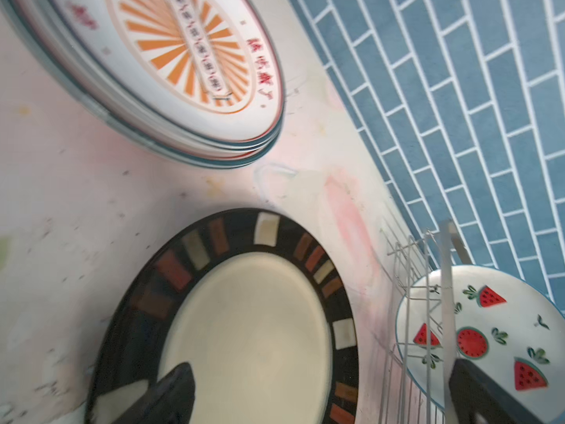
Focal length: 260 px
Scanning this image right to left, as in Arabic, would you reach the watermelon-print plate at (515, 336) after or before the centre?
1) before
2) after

1

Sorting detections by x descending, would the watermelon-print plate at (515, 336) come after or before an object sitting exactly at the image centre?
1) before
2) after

1

